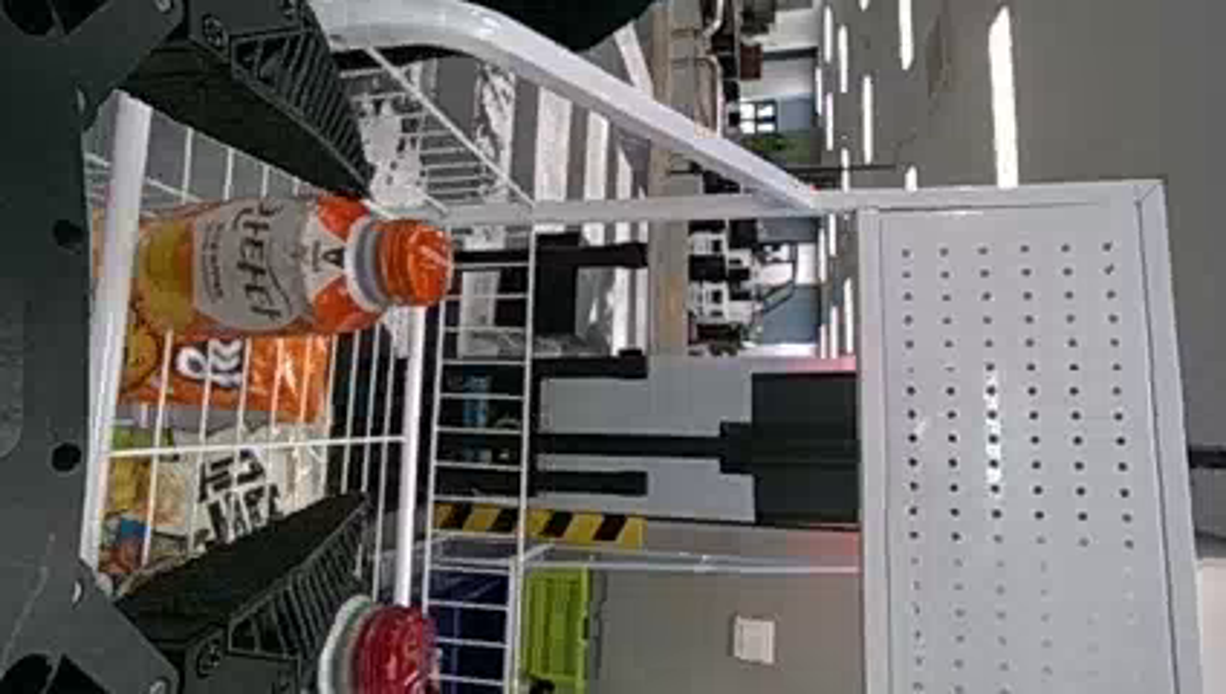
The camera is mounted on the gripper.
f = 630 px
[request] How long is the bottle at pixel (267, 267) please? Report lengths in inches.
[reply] 5.4
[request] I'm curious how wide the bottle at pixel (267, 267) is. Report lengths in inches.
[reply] 2.2
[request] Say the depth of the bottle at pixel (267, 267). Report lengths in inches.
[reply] 10.0
